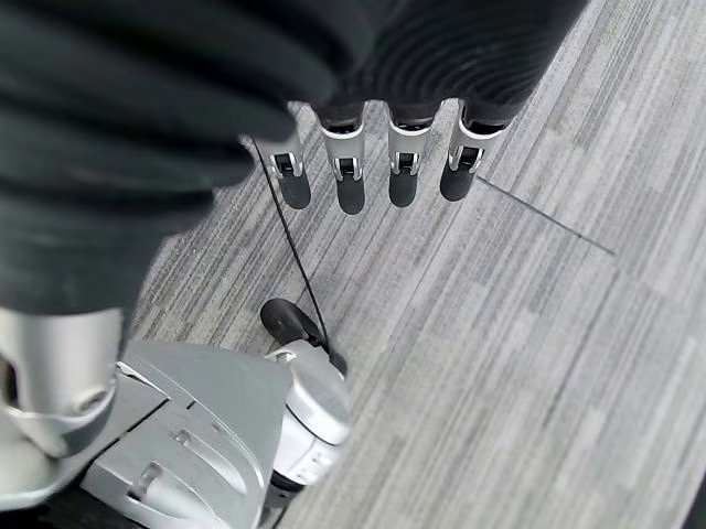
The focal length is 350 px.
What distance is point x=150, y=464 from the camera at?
about 15.1 centimetres
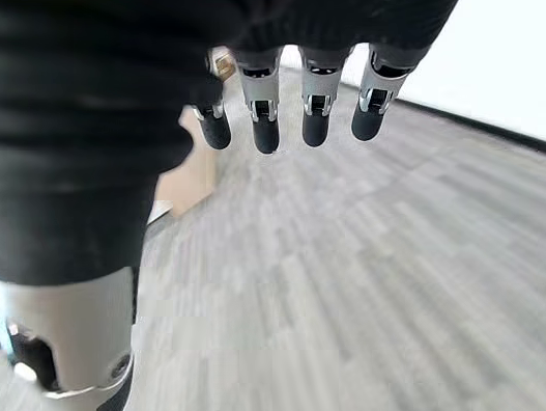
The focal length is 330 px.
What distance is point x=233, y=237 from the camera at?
about 144.7 centimetres
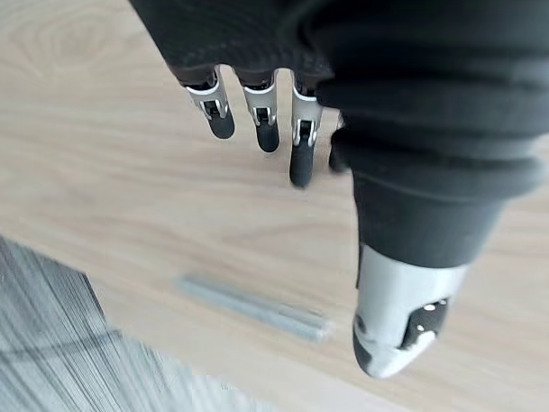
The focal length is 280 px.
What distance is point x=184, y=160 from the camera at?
about 30.6 centimetres
